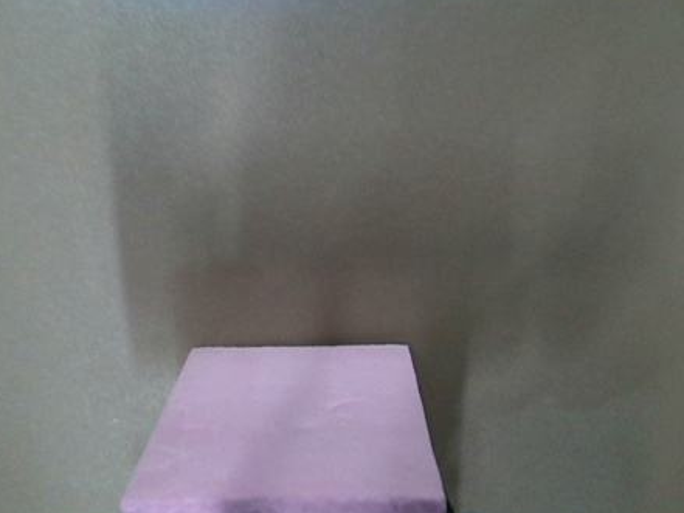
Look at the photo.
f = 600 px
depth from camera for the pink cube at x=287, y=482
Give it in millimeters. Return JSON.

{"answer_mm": 105}

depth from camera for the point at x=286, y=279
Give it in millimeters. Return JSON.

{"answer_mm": 160}

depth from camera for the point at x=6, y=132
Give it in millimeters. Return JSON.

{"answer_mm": 145}

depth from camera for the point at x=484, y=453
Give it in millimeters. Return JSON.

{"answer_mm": 176}

